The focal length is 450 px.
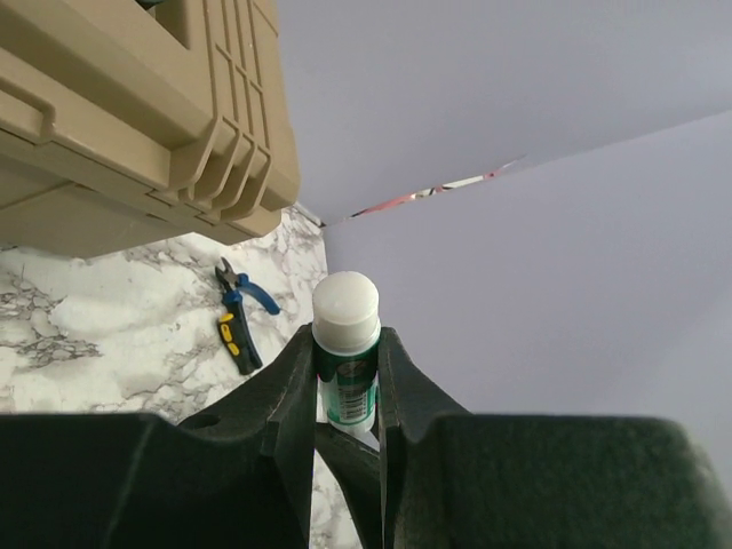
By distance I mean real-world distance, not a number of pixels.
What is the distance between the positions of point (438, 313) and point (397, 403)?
82.9 centimetres

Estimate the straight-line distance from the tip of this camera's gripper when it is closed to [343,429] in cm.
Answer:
3.8

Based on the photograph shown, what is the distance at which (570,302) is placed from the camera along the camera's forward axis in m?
0.822

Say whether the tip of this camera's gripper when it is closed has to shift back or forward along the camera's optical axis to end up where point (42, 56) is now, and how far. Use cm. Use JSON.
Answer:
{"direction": "forward", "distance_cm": 1.9}

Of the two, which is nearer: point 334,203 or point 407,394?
point 407,394

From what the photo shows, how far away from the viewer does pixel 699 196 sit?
79.5 cm

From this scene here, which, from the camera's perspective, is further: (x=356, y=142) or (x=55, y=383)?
(x=356, y=142)

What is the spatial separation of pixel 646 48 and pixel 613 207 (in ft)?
0.906

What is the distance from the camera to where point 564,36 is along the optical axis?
0.621 m

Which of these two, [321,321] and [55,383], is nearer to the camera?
[321,321]

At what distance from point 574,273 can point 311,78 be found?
1.889 ft

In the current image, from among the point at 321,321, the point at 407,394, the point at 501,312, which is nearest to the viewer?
the point at 407,394

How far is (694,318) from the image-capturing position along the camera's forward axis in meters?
0.744

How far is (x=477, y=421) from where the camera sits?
3.4 cm

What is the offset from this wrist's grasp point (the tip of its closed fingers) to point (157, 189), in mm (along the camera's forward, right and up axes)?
(86, -106, 67)

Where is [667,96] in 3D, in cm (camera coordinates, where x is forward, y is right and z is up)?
(79.6, 53.5, 33.0)

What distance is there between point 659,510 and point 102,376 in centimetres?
44.0

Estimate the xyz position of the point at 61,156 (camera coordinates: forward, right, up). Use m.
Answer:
(0.195, -0.136, 0.055)

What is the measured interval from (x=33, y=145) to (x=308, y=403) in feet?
0.598

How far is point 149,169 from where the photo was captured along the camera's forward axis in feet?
0.736

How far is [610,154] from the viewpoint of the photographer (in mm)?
872

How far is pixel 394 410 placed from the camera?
0.080 metres

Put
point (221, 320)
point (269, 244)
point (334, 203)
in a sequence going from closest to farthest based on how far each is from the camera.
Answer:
1. point (221, 320)
2. point (269, 244)
3. point (334, 203)

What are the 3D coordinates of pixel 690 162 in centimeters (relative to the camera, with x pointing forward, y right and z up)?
(81.7, 59.1, 21.6)

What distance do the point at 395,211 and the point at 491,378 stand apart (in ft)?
1.353

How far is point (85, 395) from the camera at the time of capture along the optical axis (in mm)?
365

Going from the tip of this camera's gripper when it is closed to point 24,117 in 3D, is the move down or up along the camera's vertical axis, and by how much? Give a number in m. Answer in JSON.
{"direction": "up", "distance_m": 0.082}
